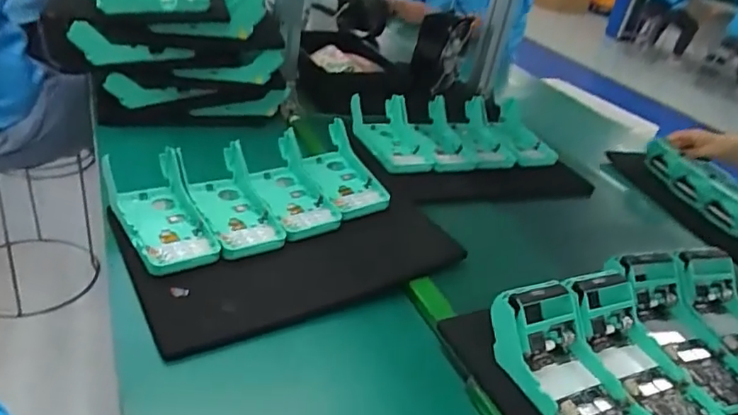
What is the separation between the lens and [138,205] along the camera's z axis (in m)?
0.66

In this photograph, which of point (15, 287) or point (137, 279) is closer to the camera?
point (137, 279)

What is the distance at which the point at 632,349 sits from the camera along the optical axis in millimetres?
550

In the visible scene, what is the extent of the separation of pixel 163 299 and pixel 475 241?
0.46 meters

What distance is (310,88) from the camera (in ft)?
3.52

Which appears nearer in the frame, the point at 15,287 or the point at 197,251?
the point at 197,251

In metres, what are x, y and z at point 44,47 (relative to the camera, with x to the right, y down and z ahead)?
(-0.836, -0.414, 1.443)

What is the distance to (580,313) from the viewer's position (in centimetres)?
51.4

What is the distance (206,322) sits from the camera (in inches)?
20.48

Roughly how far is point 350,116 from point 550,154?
34.9 centimetres

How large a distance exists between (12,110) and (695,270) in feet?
4.17

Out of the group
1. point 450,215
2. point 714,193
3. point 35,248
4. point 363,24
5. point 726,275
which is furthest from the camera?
point 35,248

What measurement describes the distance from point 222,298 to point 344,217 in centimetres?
19.8

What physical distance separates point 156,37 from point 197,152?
172mm

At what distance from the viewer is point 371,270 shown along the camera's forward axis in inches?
23.62

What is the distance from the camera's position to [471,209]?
0.82m

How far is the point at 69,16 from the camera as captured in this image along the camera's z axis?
0.75 m

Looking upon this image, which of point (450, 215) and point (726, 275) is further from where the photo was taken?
point (450, 215)

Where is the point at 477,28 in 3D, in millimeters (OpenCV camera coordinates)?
(226, -374, 1169)

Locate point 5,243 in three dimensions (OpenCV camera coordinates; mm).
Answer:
(-984, 99, 1513)

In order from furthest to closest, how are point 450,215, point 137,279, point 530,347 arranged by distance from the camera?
point 450,215 → point 137,279 → point 530,347

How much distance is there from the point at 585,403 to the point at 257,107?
2.214 ft

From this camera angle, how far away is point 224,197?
0.71 metres
